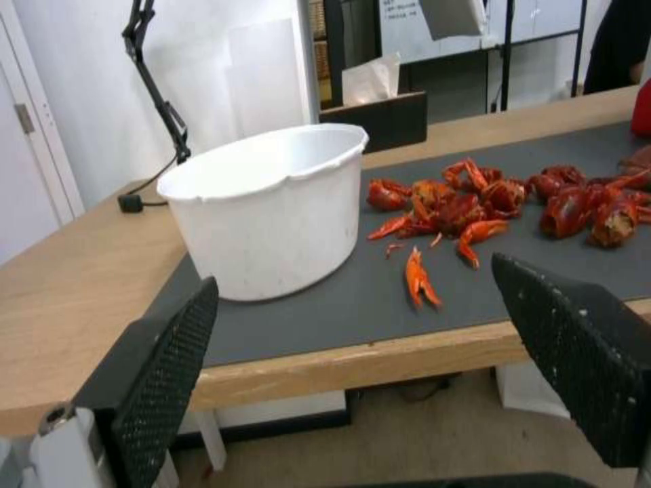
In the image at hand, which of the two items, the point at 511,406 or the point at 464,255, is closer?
the point at 464,255

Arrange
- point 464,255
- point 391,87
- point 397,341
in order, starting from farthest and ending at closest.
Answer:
1. point 391,87
2. point 464,255
3. point 397,341

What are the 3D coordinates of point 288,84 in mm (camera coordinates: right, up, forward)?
(-101, 334, 919)

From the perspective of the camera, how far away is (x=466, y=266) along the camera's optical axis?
0.339 metres

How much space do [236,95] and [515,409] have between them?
1159 millimetres

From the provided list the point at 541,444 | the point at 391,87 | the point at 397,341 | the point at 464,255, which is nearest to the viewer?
the point at 397,341

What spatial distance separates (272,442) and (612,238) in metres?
1.051

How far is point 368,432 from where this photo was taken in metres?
1.105

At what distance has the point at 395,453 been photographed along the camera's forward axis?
3.436ft

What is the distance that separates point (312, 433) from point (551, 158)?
0.923 m

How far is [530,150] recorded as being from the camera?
23.42 inches

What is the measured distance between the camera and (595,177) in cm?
47.6

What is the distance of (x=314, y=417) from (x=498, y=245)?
90.4 cm

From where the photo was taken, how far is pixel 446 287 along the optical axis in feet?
1.045

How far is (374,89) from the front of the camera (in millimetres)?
818

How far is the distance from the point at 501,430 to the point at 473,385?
14.6 cm

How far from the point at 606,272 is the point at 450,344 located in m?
0.167

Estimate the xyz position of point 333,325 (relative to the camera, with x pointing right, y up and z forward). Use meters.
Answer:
(0.008, -0.055, 0.300)

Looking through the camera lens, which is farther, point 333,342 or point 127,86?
point 127,86

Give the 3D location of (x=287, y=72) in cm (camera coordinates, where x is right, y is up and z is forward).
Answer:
(-10.2, 35.6, 91.4)

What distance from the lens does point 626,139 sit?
0.577 m

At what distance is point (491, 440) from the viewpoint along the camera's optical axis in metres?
1.047

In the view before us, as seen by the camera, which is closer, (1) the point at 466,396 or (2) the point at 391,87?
(2) the point at 391,87
